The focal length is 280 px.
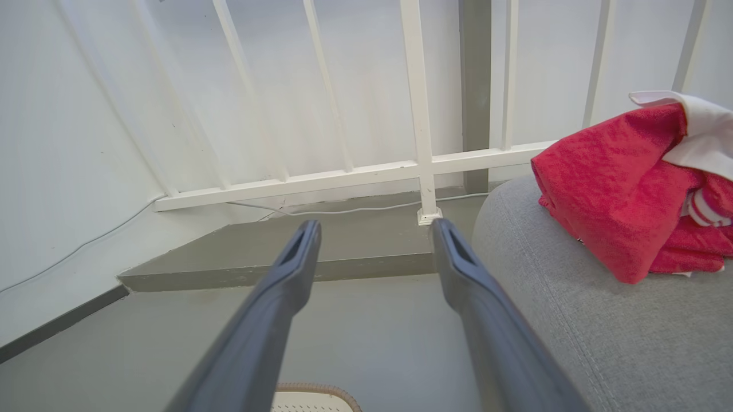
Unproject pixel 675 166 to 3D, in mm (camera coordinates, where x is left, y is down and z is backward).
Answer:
(-256, -32, -219)

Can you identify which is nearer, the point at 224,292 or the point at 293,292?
the point at 293,292

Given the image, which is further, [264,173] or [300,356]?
[264,173]

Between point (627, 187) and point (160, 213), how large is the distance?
1129mm

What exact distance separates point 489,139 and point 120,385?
1.19m

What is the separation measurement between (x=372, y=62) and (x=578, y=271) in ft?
2.57

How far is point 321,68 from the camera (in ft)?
2.10

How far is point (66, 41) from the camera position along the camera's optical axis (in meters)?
0.65

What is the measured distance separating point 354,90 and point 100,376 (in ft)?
3.41

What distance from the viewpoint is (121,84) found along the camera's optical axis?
0.74m

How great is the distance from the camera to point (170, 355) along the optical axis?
0.68 metres

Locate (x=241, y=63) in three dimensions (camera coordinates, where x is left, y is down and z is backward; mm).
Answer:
(291, -334, -647)

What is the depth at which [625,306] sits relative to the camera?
0.741ft

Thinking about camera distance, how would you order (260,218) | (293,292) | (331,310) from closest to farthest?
(293,292) → (331,310) → (260,218)

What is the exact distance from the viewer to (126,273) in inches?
35.05

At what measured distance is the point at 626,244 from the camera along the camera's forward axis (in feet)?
0.70

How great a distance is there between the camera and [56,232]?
2.478 feet

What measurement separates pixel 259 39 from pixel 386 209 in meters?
0.66

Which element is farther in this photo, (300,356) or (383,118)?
(383,118)

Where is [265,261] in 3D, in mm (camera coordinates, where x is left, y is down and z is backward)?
(290, 162, -808)

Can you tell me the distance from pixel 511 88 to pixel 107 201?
1.15 meters

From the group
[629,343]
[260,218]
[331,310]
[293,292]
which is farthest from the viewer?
[260,218]

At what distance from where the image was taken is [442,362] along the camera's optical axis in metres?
0.54
